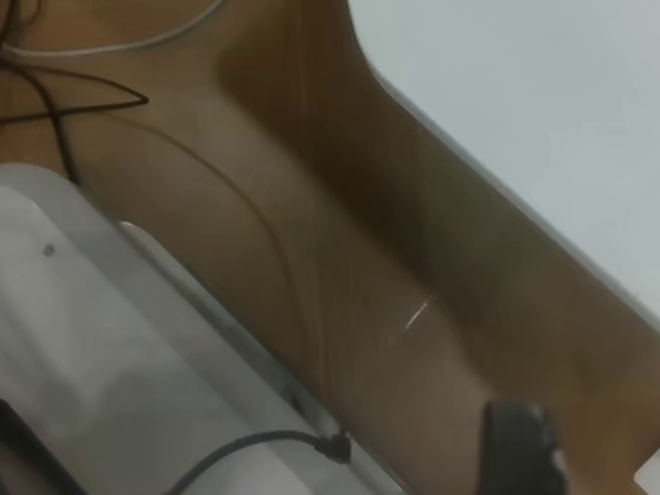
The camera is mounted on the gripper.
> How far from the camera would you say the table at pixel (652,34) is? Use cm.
About 38.1 centimetres.
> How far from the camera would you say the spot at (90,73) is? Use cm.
About 156.5 centimetres.
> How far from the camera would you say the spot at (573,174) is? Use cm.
About 37.9 centimetres.
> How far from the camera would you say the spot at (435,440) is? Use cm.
About 137.8 centimetres.
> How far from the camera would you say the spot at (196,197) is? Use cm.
About 150.0 centimetres.
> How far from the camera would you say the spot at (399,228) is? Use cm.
About 143.6 centimetres.
